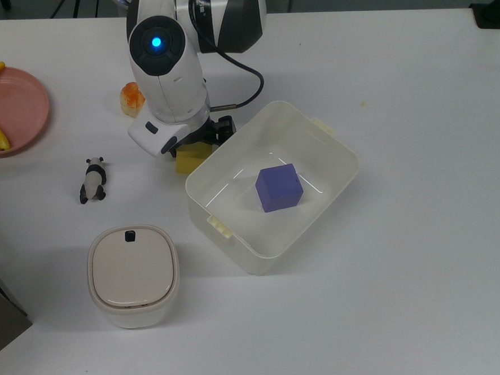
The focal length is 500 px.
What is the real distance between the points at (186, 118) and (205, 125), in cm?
8.0
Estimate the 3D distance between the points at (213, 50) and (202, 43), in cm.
2.4
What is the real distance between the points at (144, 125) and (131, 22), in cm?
14.4
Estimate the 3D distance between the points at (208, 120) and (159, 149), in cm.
11.3
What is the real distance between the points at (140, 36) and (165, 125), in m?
0.151
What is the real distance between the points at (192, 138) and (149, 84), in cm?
18.3
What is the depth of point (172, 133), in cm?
72.3
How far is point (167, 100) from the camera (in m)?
0.651
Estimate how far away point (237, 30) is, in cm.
65.0
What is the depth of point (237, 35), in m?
0.653
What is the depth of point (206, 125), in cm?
79.3
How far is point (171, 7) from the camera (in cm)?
63.8
